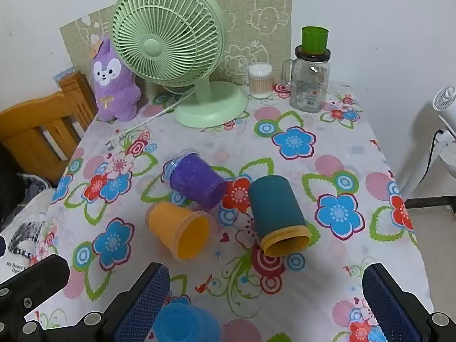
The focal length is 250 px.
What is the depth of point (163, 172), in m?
0.444
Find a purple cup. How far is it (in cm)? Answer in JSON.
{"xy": [191, 177], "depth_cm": 36.2}
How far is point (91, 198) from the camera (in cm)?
41.3
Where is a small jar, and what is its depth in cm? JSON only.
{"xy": [259, 73], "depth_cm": 51.8}
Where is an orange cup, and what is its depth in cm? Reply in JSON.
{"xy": [182, 229], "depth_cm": 29.7}
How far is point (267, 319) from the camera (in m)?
0.297
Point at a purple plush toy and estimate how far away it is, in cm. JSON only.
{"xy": [118, 94], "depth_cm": 49.2}
